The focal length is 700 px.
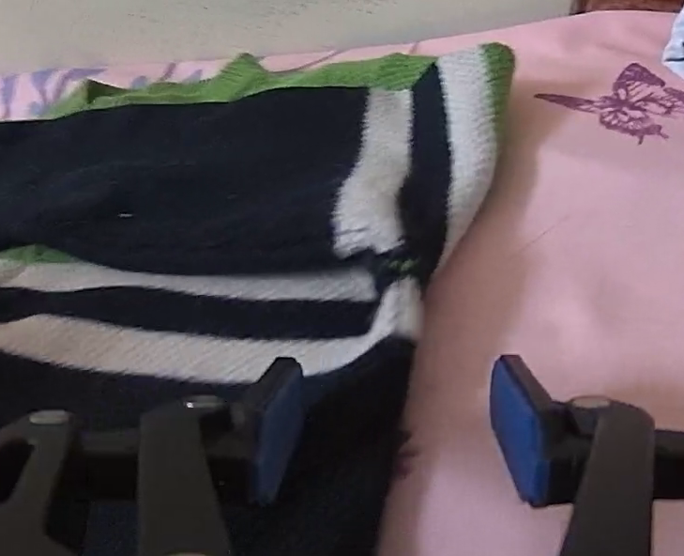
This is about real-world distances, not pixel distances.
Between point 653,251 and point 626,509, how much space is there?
0.146 m

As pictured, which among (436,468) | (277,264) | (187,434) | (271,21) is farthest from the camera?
(271,21)

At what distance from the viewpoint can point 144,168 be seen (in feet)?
0.904

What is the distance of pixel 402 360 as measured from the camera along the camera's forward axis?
0.176 m

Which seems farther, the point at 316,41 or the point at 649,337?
the point at 316,41

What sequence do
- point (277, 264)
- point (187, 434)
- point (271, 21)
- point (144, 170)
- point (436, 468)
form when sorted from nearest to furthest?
point (187, 434) < point (436, 468) < point (277, 264) < point (144, 170) < point (271, 21)

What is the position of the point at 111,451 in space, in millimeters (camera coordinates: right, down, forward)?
(-32, 24, 91)

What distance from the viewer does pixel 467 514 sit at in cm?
14.7

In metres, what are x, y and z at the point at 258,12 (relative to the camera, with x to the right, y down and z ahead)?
(-0.059, -0.178, 0.449)

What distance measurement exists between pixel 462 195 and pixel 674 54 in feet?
0.481

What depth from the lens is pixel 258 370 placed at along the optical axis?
0.191 metres

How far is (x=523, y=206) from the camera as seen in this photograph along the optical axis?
0.228 m

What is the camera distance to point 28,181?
0.986ft

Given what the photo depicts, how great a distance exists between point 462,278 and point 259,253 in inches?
2.52

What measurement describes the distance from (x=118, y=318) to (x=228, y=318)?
3.9 centimetres

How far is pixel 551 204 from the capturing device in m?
0.226

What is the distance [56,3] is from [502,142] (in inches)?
15.26

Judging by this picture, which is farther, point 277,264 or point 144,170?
point 144,170

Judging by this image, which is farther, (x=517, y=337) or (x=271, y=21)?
(x=271, y=21)

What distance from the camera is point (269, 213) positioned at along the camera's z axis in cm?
23.3

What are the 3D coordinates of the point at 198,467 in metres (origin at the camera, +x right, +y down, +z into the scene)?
(-0.018, 0.023, 0.082)

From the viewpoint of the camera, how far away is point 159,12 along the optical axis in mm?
467

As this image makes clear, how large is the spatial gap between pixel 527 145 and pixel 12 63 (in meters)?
0.453
